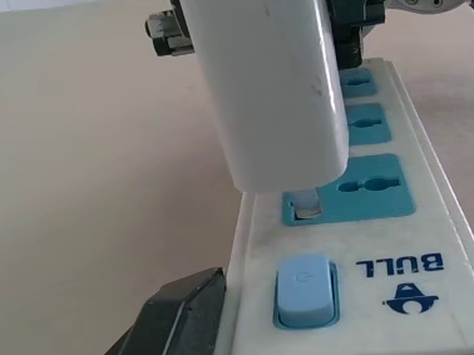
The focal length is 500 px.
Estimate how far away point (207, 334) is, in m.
0.087
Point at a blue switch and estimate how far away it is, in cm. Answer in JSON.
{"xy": [306, 304], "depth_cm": 9.1}
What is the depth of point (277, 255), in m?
0.111
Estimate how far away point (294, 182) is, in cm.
9.5
